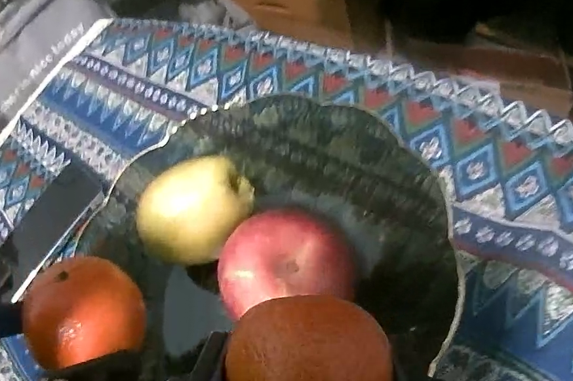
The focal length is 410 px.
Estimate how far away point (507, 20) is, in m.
0.60
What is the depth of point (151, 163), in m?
0.27
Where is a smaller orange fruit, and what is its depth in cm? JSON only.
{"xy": [81, 309], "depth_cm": 15.8}
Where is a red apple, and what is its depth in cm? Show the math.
Position in the image: (282, 253)
Edges: (217, 270), (349, 248)
Apparent size = √((349 - 217)² + (270 - 248)²) = 134 px
True size ≈ 6.7 cm
Depth = focal length · true size / apparent size = 410 · 6.7 / 134 = 20.5 cm
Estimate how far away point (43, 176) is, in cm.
35.8
